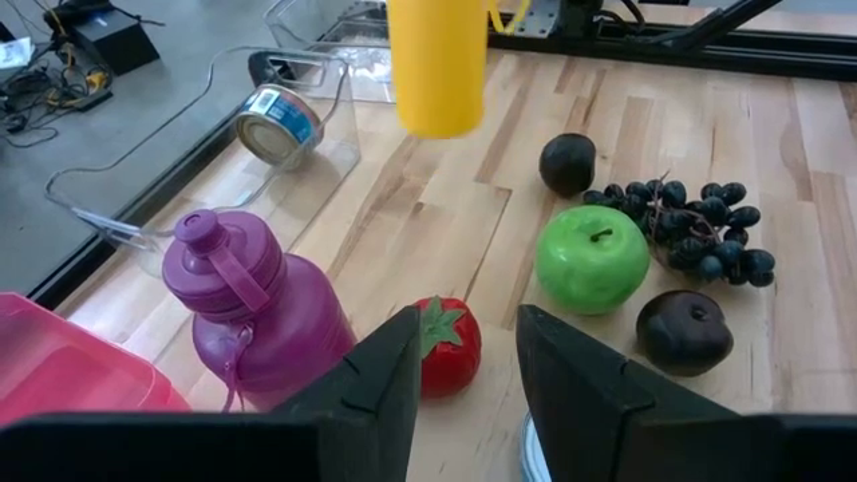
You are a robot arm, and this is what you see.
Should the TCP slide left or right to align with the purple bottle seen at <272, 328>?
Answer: Left.
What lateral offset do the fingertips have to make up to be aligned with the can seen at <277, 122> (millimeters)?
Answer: 166 mm to the left.
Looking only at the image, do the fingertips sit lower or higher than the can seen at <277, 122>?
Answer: Lower.
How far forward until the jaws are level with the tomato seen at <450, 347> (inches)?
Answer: ~5.5 in.
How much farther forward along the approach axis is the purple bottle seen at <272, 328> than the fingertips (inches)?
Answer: ~2.9 in.
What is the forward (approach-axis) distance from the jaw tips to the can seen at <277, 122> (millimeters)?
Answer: ~351 mm.
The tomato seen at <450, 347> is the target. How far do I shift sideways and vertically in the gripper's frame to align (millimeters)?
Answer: 1 mm to the right; 99 mm down.
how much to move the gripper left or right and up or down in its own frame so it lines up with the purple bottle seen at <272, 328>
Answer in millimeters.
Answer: 83 mm to the left; 47 mm down.
